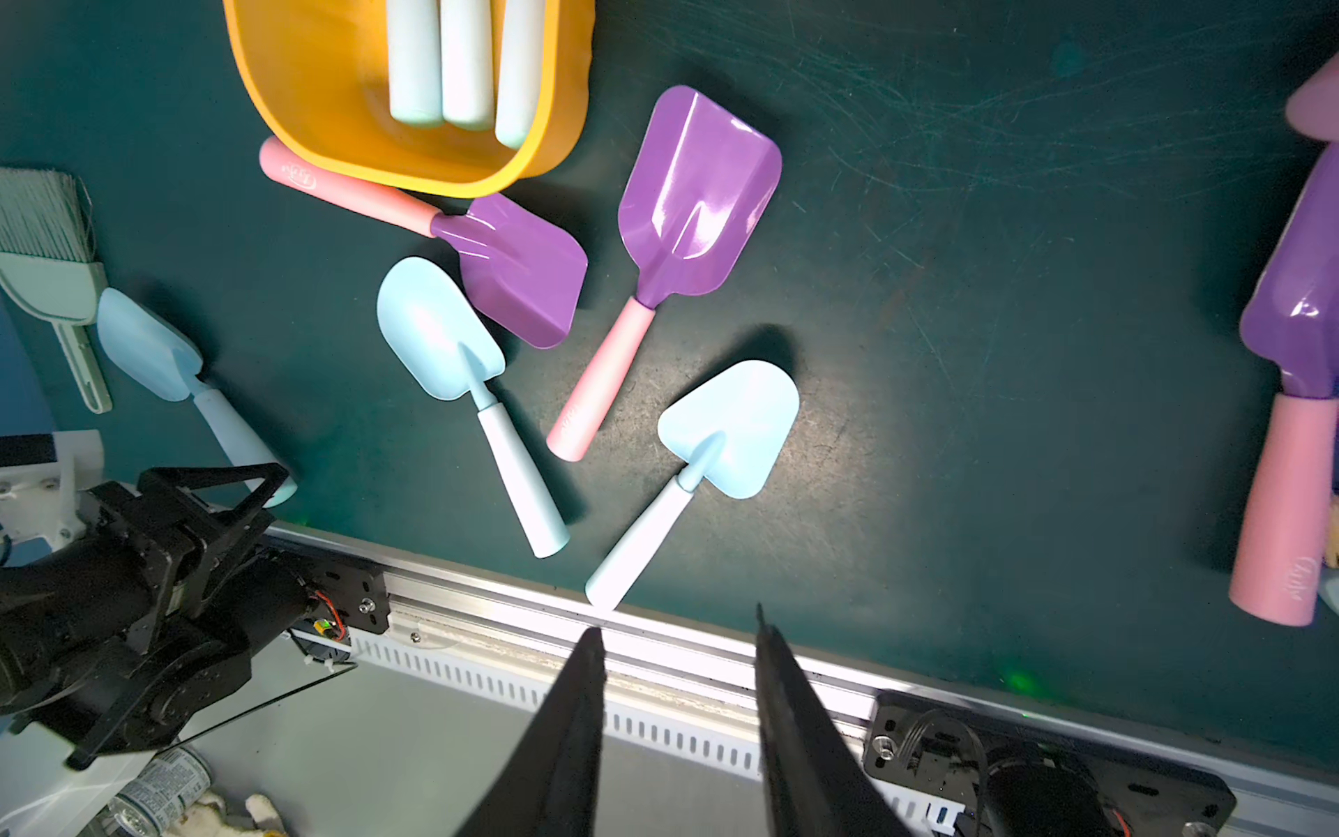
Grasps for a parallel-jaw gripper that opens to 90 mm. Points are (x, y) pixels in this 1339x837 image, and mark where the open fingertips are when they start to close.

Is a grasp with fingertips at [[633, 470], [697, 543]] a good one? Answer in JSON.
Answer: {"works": true}

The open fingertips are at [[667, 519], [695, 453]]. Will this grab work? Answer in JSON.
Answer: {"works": false, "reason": "too_narrow"}

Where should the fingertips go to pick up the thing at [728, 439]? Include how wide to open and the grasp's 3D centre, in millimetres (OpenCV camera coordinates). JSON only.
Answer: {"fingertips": [[650, 460], [711, 514]], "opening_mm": 51, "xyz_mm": [7, 54, 304]}

